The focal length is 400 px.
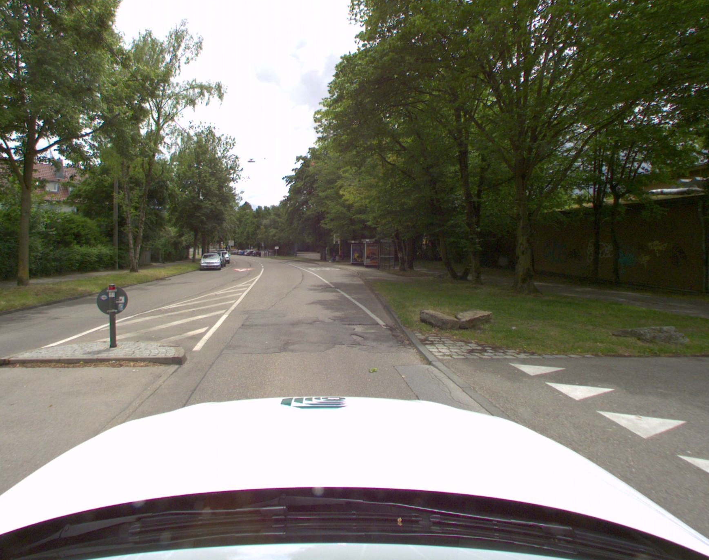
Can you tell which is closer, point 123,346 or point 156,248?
point 123,346

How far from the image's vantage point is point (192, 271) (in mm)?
30311

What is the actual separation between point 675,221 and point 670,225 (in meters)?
0.31

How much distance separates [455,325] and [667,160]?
15.1m

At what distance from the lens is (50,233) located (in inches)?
734

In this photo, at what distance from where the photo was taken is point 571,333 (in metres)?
7.39

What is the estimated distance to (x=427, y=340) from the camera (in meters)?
6.75

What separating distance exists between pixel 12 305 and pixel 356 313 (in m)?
8.99

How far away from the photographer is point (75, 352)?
17.2 feet

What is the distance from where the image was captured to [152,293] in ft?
46.1

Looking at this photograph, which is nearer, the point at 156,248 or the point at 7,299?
the point at 7,299

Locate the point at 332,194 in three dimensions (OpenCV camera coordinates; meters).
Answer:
(-2.55, -9.09, 42.04)

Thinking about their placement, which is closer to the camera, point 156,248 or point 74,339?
point 74,339

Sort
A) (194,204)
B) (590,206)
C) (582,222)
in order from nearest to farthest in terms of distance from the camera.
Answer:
(582,222)
(590,206)
(194,204)

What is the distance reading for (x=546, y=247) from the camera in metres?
27.3

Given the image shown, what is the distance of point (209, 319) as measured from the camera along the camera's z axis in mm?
8653

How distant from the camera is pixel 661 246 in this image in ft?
62.7

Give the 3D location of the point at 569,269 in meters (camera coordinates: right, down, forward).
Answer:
(12.46, -0.72, 25.16)

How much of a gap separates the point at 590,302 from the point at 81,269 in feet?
80.4

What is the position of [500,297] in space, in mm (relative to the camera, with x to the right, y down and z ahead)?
(4465, 505, 13182)

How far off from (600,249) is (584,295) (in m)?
9.73

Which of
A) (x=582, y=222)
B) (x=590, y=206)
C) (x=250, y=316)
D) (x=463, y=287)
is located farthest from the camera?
(x=590, y=206)

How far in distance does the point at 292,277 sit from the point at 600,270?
15.5 metres
